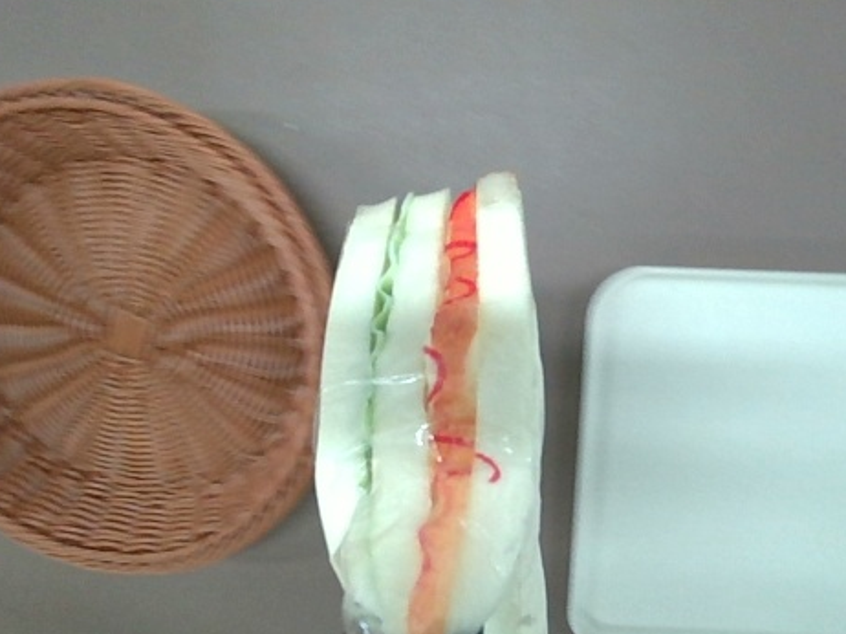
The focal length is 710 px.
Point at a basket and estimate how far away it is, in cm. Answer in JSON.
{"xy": [108, 281], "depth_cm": 44.5}
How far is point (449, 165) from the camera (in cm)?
43.0
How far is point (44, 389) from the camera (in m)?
0.467
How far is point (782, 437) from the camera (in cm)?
45.5
